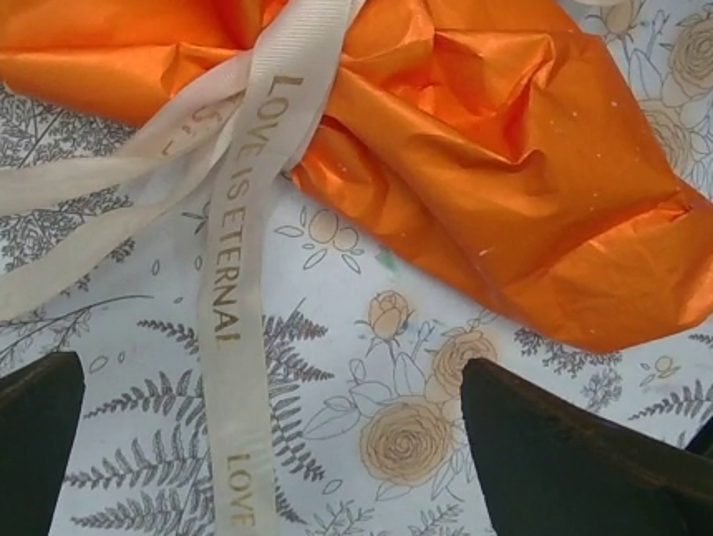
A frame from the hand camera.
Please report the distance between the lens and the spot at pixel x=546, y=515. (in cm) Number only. 10.6
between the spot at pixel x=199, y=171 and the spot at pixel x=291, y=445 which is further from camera spot at pixel x=291, y=445
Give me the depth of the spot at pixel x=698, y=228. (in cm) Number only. 22.5
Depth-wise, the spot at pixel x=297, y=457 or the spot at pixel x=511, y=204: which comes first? spot at pixel x=511, y=204
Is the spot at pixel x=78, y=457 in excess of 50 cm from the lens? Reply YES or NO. NO
